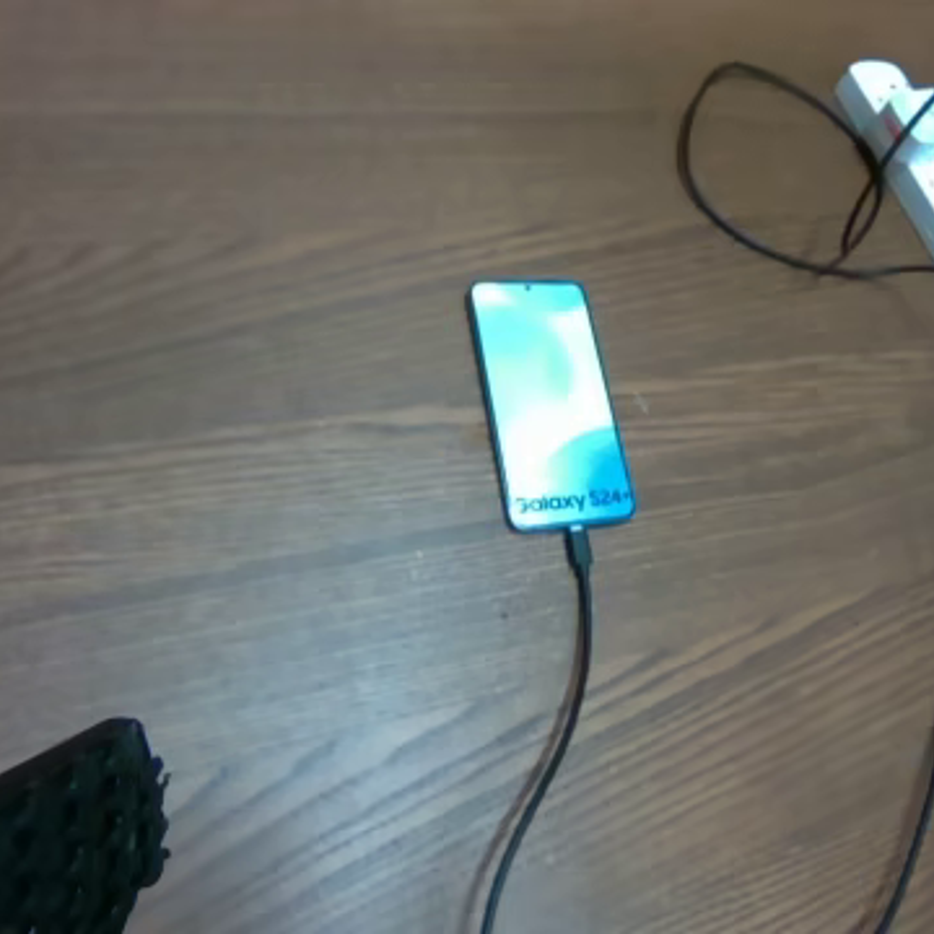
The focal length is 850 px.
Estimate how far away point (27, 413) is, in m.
0.405
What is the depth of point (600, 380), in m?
0.511
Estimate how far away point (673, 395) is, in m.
0.534
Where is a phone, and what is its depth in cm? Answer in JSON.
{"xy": [564, 478], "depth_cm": 47.8}
